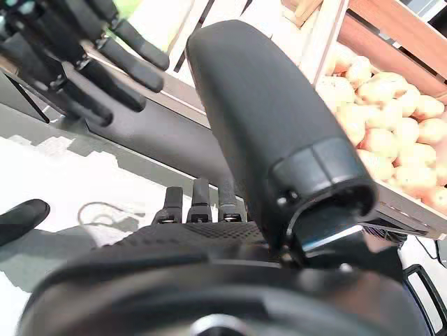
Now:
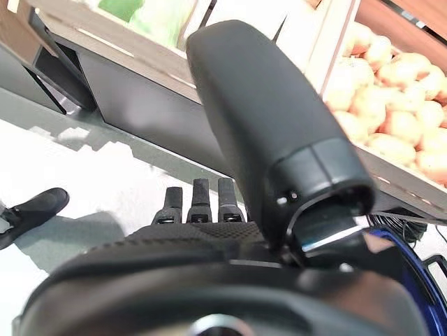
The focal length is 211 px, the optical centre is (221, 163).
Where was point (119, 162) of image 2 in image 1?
[105, 175]
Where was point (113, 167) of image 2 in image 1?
[99, 180]
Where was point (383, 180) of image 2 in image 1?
hidden
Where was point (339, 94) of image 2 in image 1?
hidden
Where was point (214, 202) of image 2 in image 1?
hidden
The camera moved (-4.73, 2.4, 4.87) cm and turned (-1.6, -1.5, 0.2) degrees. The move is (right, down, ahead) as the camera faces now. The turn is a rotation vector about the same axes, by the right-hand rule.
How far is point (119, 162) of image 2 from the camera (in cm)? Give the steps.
Same point in image 1: (105, 175)
Lens distortion: small
Without the rotation = (105, 175) rotated by (1.6, 1.5, -0.2) degrees = (112, 169)
Disparity in x = 112 − 119 = -7 px, too small to triangulate
Estimated depth ≈ 68.3 cm
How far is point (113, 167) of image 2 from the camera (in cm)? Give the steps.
Same point in image 1: (99, 180)
Lens distortion: small
Without the rotation = (99, 180) rotated by (1.6, 1.5, -0.2) degrees = (107, 174)
Disparity in y = 174 − 167 = 7 px, too small to triangulate
Estimated depth ≈ 67.1 cm
